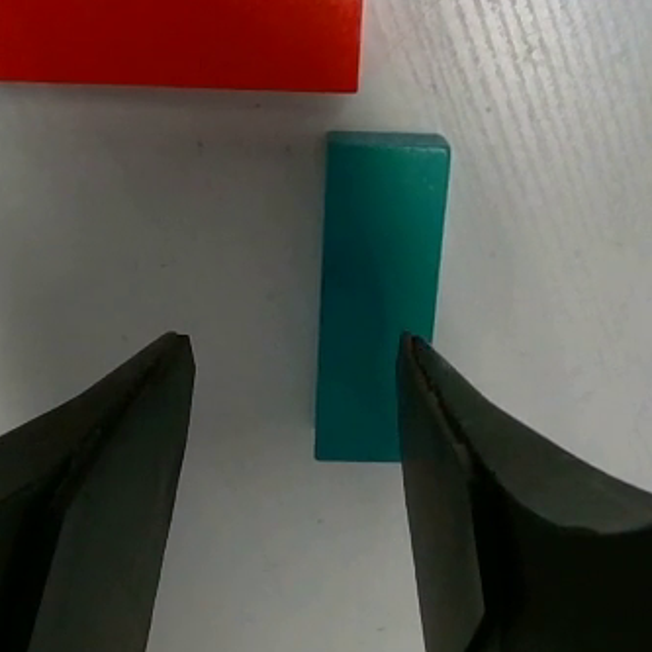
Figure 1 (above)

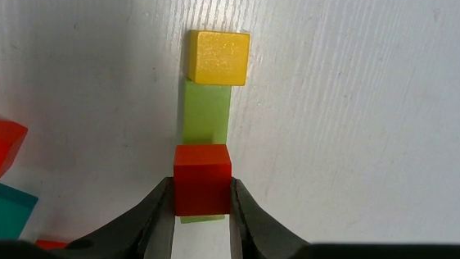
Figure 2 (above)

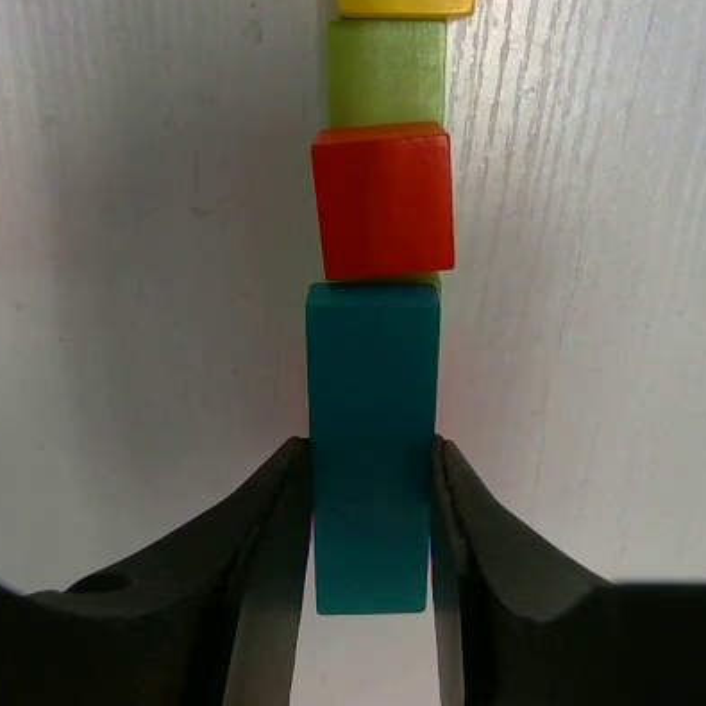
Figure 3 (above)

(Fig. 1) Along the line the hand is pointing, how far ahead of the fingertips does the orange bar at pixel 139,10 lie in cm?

Around 3.7 centimetres forward.

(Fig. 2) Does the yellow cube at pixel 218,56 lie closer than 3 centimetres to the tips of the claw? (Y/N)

N

